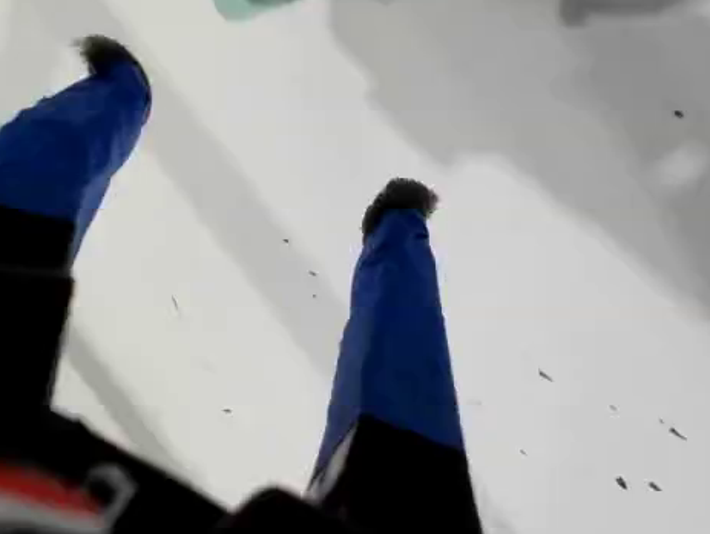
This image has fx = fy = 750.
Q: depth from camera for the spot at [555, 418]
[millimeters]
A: 235
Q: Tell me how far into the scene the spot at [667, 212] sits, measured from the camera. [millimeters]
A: 180
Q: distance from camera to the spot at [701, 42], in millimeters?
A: 154
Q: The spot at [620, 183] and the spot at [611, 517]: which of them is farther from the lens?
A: spot at [611, 517]
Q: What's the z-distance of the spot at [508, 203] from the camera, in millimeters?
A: 200
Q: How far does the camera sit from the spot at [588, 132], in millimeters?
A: 178
